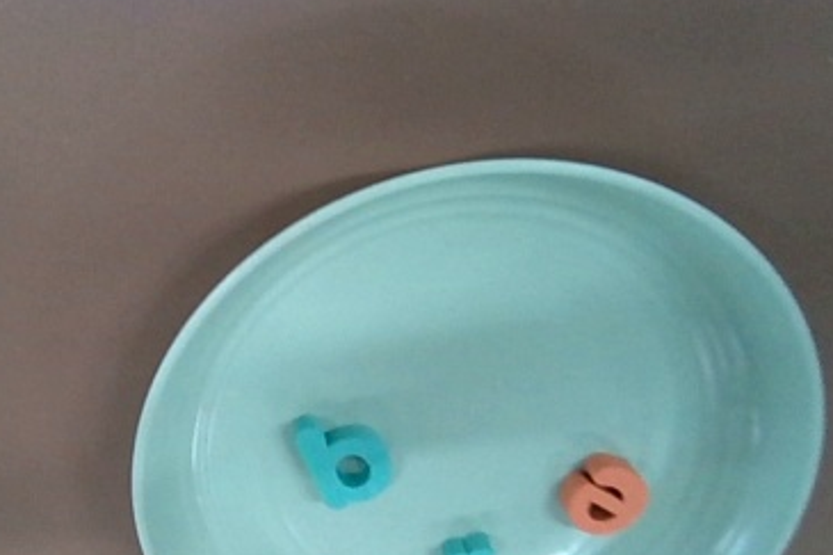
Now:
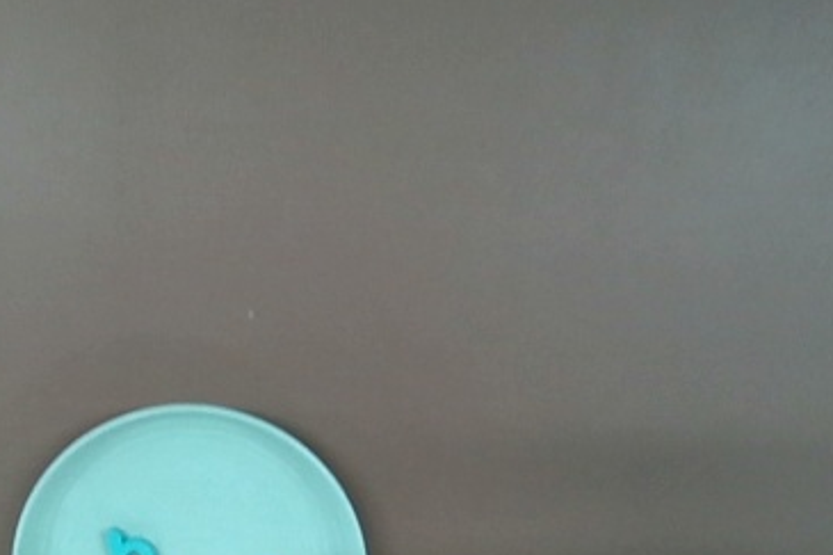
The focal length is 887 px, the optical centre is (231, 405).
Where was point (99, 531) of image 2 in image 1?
[281, 426]
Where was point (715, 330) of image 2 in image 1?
out of view
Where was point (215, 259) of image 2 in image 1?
out of view
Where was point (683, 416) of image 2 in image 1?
out of view
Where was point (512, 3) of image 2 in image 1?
out of view
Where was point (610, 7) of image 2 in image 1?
out of view
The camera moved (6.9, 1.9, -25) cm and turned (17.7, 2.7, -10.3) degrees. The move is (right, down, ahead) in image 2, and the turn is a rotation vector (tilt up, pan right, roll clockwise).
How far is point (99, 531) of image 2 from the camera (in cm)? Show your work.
In image 1: (281, 426)
Lens distortion: small
Corrected for the turn = (281, 426) rotated by (-17.7, -2.7, 10.3) degrees = (210, 715)
Disparity in y = 715 - 531 = 184 px
Pixels from centre = 715 - 405 = 310 px
Depth = (focal length * move down - pixels from centre * move ahead) / disparity = (887 * 1.9 - 310 * (-25)) / 184 = (1685.3 - (-7750)) / 184 = 9435.3 / 184 = 51.3 cm
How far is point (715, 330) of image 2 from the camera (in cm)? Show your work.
In image 1: out of view, so can't triangulate
Estimated depth ~ 47.7 cm
